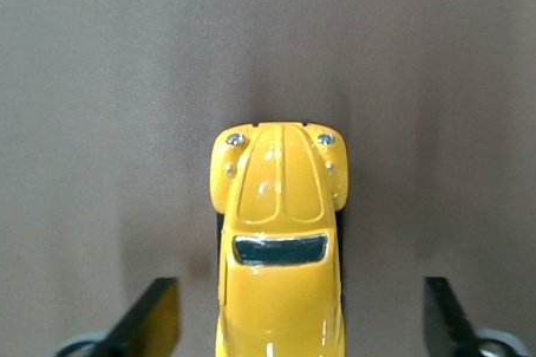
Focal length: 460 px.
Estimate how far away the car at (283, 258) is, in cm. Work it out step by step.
Physical span ≈ 3.8 cm
Edge pixels: (219, 258), (339, 258)
Span in the image = 339 − 219 = 120 px
Depth = focal length × physical span / span in the image = 460 × 3.8 / 120 = 14.6 cm
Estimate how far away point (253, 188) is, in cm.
14.6
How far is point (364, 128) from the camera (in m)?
0.176
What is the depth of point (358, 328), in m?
0.180
